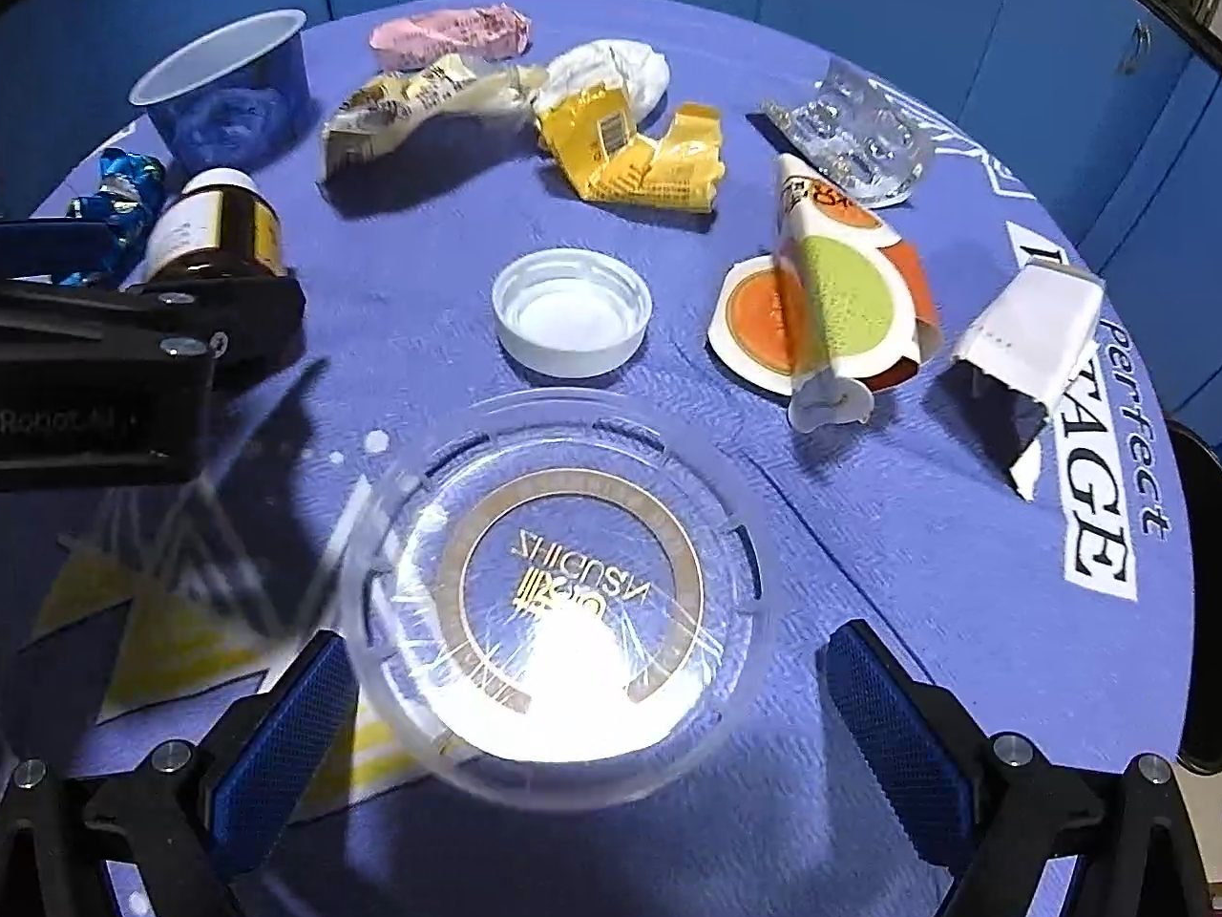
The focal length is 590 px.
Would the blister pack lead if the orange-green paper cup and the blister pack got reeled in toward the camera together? no
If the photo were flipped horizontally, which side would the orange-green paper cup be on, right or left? left
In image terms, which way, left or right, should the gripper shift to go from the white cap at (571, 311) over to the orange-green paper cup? right
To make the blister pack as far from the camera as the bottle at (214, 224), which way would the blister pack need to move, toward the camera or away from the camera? toward the camera
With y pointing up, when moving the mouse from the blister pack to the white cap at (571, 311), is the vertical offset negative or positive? negative
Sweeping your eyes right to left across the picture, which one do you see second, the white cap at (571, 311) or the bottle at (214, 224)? the bottle
